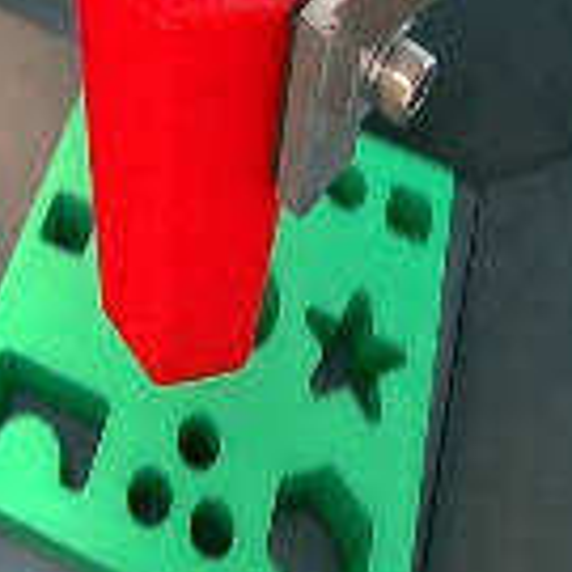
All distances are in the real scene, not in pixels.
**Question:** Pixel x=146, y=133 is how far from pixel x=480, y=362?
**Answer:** 32.5 cm

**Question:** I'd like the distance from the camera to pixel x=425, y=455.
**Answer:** 40.9 cm

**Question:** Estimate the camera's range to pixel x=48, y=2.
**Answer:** 46.5 cm

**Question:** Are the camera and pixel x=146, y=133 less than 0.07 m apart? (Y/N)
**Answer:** N

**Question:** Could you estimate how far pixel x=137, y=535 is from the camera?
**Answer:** 31.1 cm

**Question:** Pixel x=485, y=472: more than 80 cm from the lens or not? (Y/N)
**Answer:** N

